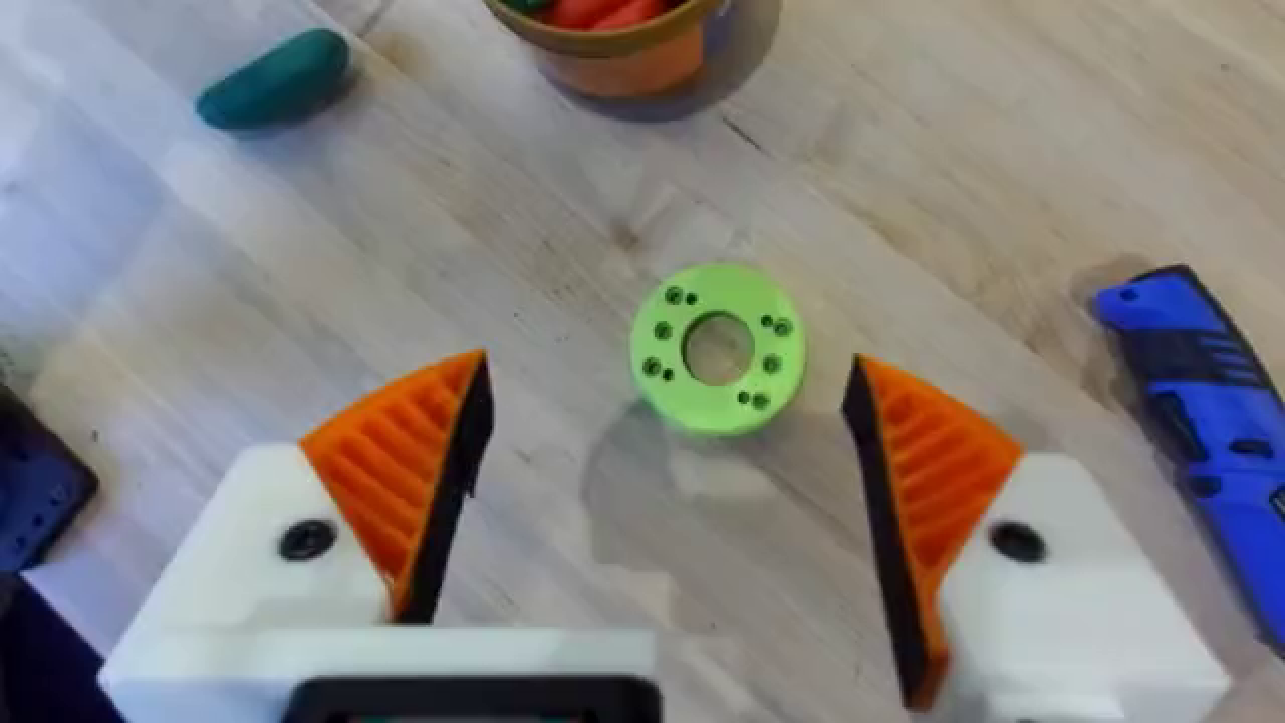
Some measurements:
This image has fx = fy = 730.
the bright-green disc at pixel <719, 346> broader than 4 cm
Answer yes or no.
yes
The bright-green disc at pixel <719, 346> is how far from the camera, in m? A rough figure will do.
Around 0.39 m.
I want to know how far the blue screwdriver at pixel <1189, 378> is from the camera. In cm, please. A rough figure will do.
34 cm or so.
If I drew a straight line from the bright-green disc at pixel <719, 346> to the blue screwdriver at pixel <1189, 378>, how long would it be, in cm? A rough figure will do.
About 22 cm, straight-line.
